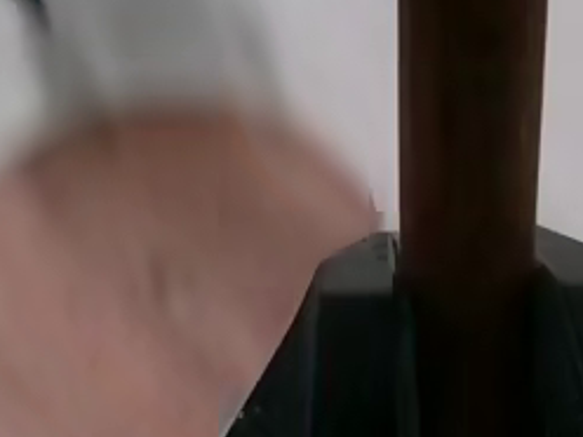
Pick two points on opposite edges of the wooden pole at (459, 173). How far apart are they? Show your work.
True span ~ 1.2 cm
Edges: (400, 173), (537, 173)
Span in pixels = 537 - 400 = 137 px
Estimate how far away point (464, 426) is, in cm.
8.3
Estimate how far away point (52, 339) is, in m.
0.27
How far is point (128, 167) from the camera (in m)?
0.30
